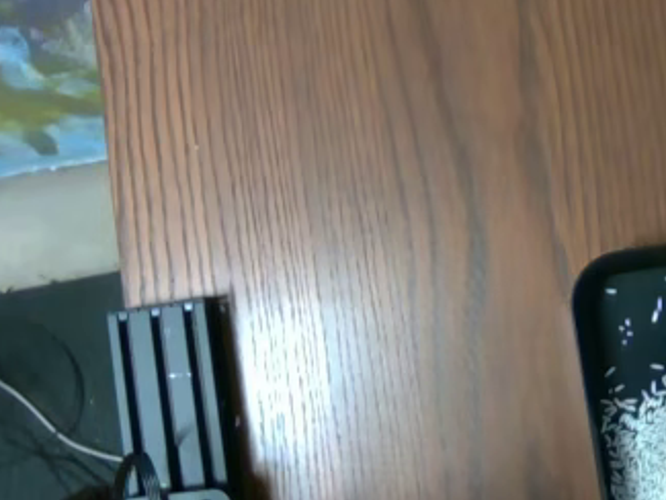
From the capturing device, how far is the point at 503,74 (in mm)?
366

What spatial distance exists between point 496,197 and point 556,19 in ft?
0.34

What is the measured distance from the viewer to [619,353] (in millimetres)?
336

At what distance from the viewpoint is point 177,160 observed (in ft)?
1.36

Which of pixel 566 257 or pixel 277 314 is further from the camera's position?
pixel 277 314

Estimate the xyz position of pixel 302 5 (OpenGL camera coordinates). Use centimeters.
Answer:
(-1.6, 14.2, -40.1)

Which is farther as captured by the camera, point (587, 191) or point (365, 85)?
point (365, 85)

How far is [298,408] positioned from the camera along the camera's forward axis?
384 mm

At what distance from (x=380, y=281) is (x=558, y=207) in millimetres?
107

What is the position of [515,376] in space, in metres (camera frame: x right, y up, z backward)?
(0.100, -0.069, -0.353)

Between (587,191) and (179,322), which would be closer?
(587,191)

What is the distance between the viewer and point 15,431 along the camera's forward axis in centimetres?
137.2

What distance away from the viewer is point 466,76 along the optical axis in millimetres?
372

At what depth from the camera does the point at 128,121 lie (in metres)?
0.42

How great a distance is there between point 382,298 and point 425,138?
0.09 meters

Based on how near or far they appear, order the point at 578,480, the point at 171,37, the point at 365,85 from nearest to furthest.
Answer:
the point at 578,480, the point at 365,85, the point at 171,37

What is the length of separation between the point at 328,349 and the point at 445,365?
67 millimetres

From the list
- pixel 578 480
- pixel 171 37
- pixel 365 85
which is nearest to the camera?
pixel 578 480

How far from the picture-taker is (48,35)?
85.2 cm

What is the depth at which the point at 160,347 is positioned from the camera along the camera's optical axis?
389mm

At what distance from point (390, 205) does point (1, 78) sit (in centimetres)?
77.3

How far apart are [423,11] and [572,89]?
0.314ft

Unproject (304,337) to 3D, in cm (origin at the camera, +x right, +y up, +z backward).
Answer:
(-1.5, -5.0, -38.6)
